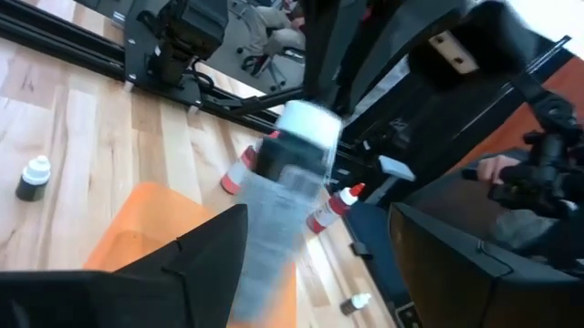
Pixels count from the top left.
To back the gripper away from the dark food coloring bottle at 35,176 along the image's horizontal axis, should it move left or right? right
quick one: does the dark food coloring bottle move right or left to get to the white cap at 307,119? right
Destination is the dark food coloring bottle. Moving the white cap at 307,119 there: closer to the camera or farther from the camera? farther
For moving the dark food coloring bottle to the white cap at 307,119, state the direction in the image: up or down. up
